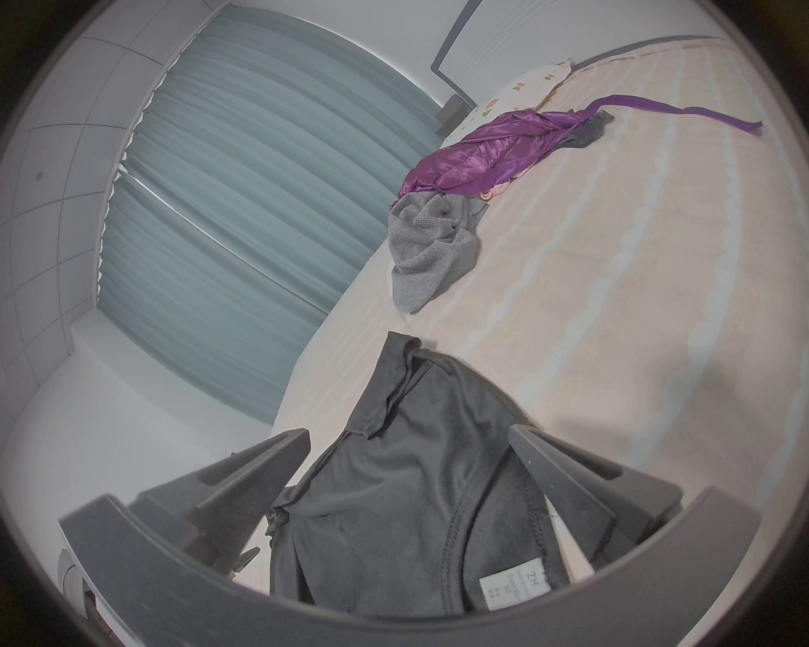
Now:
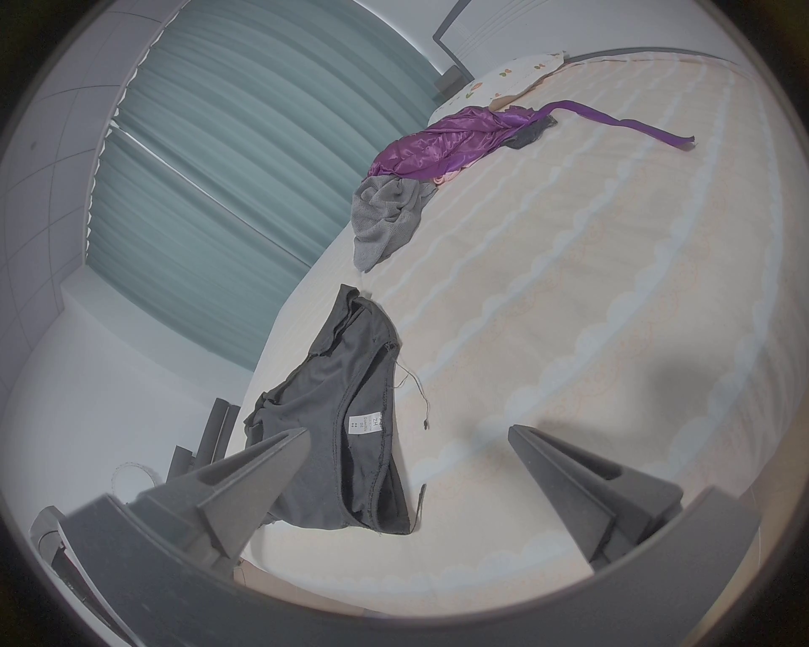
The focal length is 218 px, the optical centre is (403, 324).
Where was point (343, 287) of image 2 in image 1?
[392, 336]
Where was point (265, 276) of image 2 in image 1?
[280, 326]
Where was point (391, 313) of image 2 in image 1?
[493, 374]
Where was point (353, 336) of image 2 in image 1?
[425, 412]
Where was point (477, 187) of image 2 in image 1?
[554, 191]
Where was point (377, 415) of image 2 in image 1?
[533, 566]
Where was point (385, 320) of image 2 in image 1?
[490, 388]
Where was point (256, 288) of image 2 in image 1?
[271, 338]
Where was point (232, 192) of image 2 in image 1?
[243, 240]
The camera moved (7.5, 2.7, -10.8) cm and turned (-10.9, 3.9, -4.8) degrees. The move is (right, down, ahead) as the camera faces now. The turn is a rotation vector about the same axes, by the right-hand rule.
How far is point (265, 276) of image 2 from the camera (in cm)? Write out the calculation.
Same point in image 1: (280, 326)
Lens distortion: too large to triangulate
Estimated depth ≈ 162.7 cm
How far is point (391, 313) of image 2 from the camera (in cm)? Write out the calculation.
Same point in image 1: (493, 374)
Lens distortion: small
Corrected for the turn = (493, 374) rotated by (10.9, -3.9, 4.8) degrees = (471, 337)
Disparity in x = 471 − 391 = 80 px
Pixels from centre = 471 − 403 = 68 px
Depth = (focal length × move right − pixels from centre × move ahead) ÷ disparity = (218 × 7.5 − 68 × (-10.8)) ÷ 80 = (1635 − (-734.4)) ÷ 80 = 2369.4 ÷ 80 = 29.6 cm
